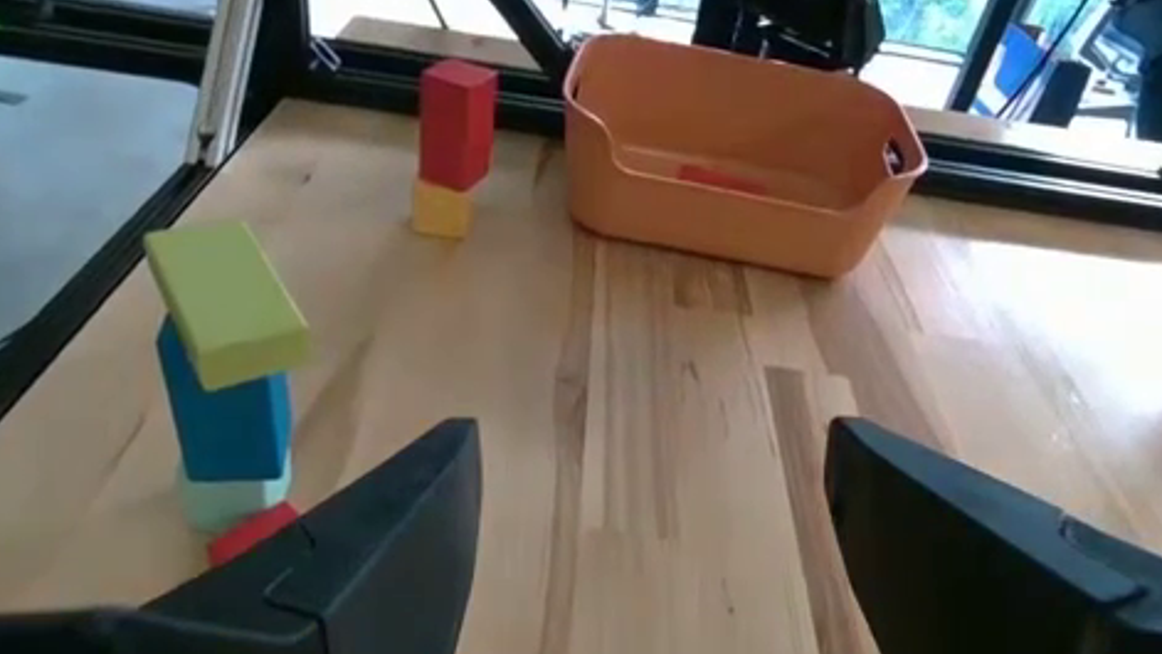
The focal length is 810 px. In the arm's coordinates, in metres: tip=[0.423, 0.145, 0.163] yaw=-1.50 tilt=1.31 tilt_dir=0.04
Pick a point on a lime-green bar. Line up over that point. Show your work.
Lime-green bar: at (230, 302)
Where the gripper would land: below the picture
Gap right in the picture ≈ -0.104 m
Gap up in the picture ≈ 0.105 m
Picture right, in the arm's axes = (cos(yaw), sin(yaw)) = (cos(-1.50), sin(-1.50)) = (0.071, -0.997)
Picture up, in the arm's axes = (-sin(yaw), cos(yaw)) = (0.997, 0.071)
Move = gap right × picture right + gap up × picture up = -0.104 × (0.071, -0.997) + 0.105 × (0.997, 0.071) = (0.097, 0.111) m
Target = tip + move = (0.423, 0.145) + (0.097, 0.111) = (0.520, 0.256) m
Distance to move = √(0.097² + 0.111²) = 0.147 m
Already lined up (within 0.02 m)? 0.147 ≥ 0.02, so no
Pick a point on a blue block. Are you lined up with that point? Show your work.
Blue block: at (235, 420)
Where the gripper would land: below the picture
Gap right in the picture ≈ -0.107 m
Gap up in the picture ≈ 0.104 m
Picture right, in the arm's axes = (cos(yaw), sin(yaw)) = (cos(-1.50), sin(-1.50)) = (0.071, -0.997)
Picture up, in the arm's axes = (-sin(yaw), cos(yaw)) = (0.997, 0.071)
Move = gap right × picture right + gap up × picture up = -0.107 × (0.071, -0.997) + 0.104 × (0.997, 0.071) = (0.096, 0.114) m
Target = tip + move = (0.423, 0.145) + (0.096, 0.114) = (0.519, 0.259) m
Distance to move = √(0.096² + 0.114²) = 0.149 m
Lined up (within 0.02 m)? 0.149 ≥ 0.02, so no
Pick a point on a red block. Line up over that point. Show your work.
Red block: at (455, 85)
Where the gripper would land: below the picture
Gap right in the picture ≈ -0.071 m
Gap up in the picture ≈ 0.319 m
Picture right, in the arm's axes = (cos(yaw), sin(yaw)) = (cos(-1.50), sin(-1.50)) = (0.071, -0.997)
Picture up, in the arm's axes = (-sin(yaw), cos(yaw)) = (0.997, 0.071)
Move = gap right × picture right + gap up × picture up = -0.071 × (0.071, -0.997) + 0.319 × (0.997, 0.071) = (0.313, 0.093) m
Target = tip + move = (0.423, 0.145) + (0.313, 0.093) = (0.736, 0.238) m
Distance to move = √(0.313² + 0.093²) = 0.327 m
Already lined up (within 0.02 m)? 0.327 ≥ 0.02, so no
